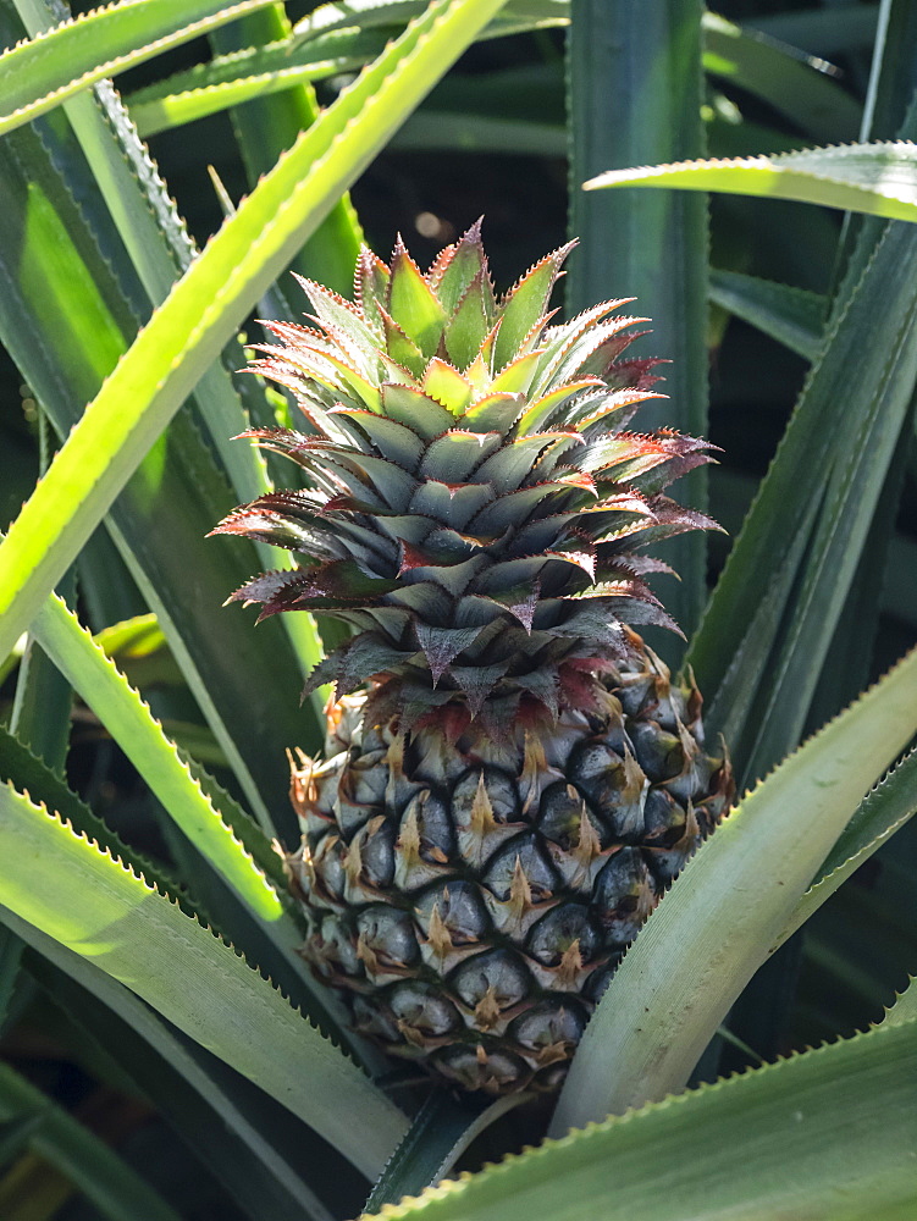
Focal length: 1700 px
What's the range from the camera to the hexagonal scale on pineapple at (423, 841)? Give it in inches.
roughly 18.7 in
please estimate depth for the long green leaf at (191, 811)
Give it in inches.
roughly 18.7 in
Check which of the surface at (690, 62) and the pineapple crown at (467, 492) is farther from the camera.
the surface at (690, 62)
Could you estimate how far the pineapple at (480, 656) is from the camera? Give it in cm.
roughly 48.2 cm
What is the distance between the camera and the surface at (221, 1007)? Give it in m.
roughly 0.456 m
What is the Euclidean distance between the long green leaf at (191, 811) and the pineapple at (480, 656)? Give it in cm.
roughly 9.2 cm
